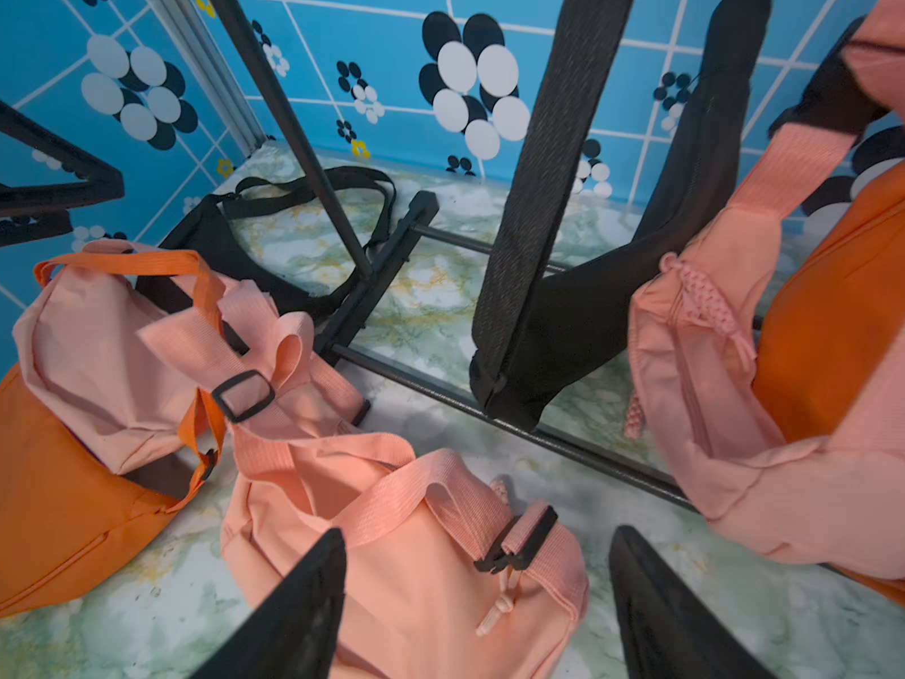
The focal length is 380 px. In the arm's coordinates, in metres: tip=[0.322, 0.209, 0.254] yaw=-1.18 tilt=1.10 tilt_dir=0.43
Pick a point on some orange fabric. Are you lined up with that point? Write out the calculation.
Orange fabric: at (838, 312)
Where the gripper would land if lowered straight down: (495, 598)
Error right in the image ≈ 0.245 m
Error up in the image ≈ 0.151 m
Image right, in the arm's axes = (cos(yaw), sin(yaw)) = (cos(-1.18), sin(-1.18)) = (0.381, -0.925)
Image up, in the arm's axes = (-sin(yaw), cos(yaw)) = (0.925, 0.381)
Move = error right * image right + error up * image up = 0.245 * (0.381, -0.925) + 0.151 * (0.925, 0.381) = (0.233, -0.169) m
Goal = tip + move = (0.322, 0.209) + (0.233, -0.169) = (0.555, 0.040) m
Distance to move = sqrt(0.233^2 + (-0.169)^2) = 0.288 m
Lined up (within 0.02 m)? 0.288 >= 0.02, so no
